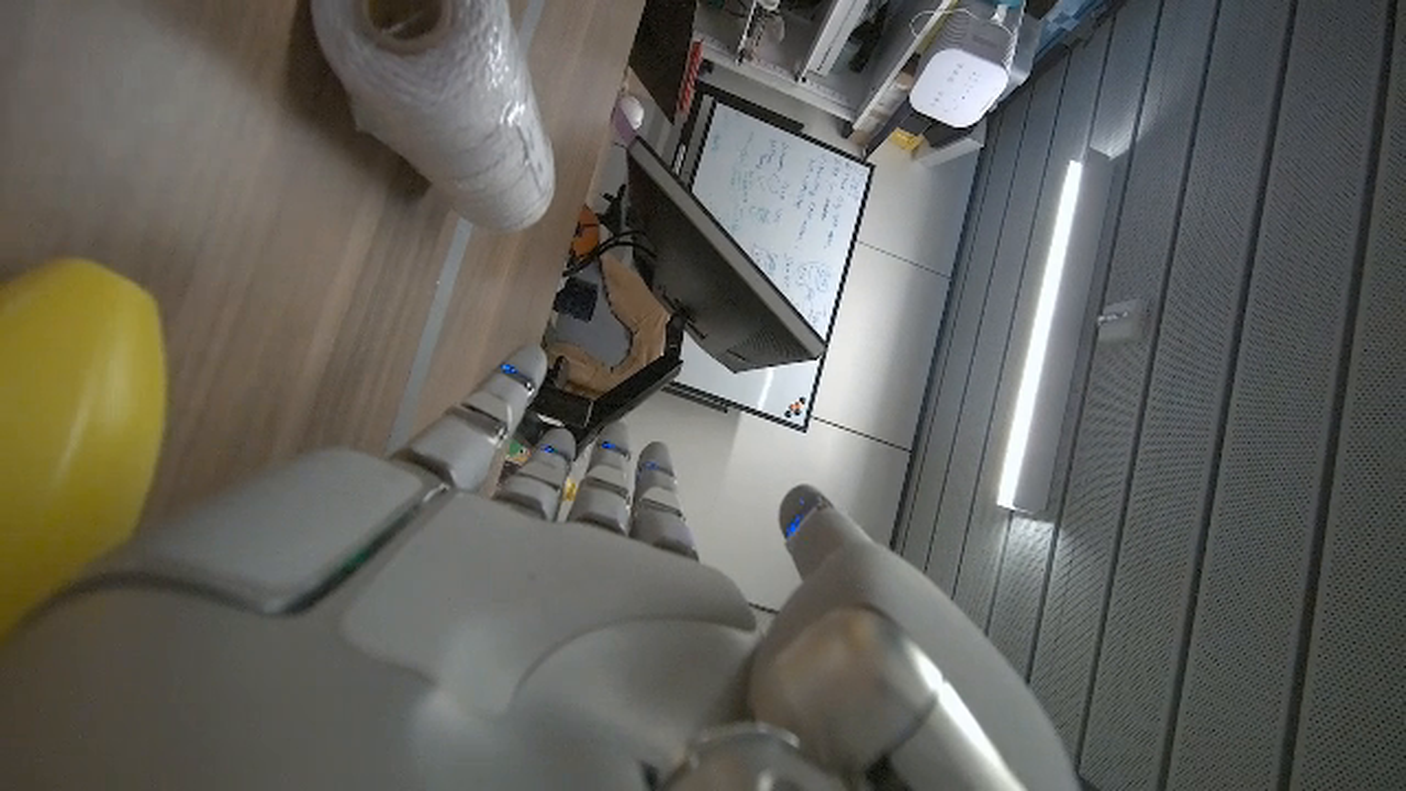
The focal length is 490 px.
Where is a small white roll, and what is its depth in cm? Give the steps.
Position in the image: (427, 62)
Edge pixels: (366, 130), (528, 81)
Size in pixels = √((528 − 366)² + (130 − 81)²) = 169 px
Physical size ≈ 4.8 cm
Distance = focal length × physical size ÷ size in pixels = 490 × 4.8 ÷ 169 = 13.9 cm
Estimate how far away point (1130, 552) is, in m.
1.36
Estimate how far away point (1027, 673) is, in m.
1.55
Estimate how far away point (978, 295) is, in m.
2.27
